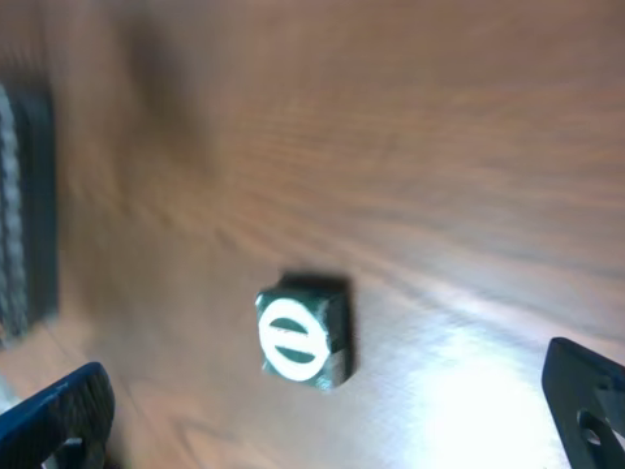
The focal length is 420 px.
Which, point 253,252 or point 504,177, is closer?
point 504,177

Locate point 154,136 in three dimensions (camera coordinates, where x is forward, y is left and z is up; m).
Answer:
(0.405, 0.152, 0.094)

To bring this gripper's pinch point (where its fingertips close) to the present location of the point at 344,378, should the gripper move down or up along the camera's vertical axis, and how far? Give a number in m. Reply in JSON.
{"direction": "down", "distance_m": 0.063}

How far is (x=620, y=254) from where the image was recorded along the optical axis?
18.8 cm

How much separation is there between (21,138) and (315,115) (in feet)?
1.389

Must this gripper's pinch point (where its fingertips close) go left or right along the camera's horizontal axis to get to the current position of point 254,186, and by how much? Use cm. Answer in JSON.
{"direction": "left", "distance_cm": 4.5}

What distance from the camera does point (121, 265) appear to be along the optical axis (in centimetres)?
48.1

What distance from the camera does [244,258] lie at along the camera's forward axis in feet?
1.144

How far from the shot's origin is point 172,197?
1.313ft

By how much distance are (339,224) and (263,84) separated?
119mm

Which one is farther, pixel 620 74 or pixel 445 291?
pixel 445 291

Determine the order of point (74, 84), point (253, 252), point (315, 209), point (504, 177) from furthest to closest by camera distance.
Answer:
point (74, 84)
point (253, 252)
point (315, 209)
point (504, 177)

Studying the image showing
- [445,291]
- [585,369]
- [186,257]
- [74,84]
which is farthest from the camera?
[74,84]

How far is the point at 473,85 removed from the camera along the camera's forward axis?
0.715 ft

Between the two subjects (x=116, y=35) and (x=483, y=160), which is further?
(x=116, y=35)

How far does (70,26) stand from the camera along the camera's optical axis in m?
0.482

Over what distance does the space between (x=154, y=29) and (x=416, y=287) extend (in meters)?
0.327

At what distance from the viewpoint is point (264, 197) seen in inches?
12.75

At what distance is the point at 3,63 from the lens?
62.7 cm

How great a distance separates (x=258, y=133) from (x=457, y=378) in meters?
0.216

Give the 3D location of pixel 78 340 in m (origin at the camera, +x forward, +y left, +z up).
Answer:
(0.589, 0.326, -0.148)

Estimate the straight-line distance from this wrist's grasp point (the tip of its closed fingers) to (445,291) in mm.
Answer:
166

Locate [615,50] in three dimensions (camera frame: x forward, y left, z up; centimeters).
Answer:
(17.9, -13.0, 7.9)

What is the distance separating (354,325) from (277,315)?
0.054 meters

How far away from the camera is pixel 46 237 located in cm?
56.5

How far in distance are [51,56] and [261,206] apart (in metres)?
0.401

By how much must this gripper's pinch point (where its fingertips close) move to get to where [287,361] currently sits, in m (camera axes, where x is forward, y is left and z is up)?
(0.202, 0.018, -0.054)
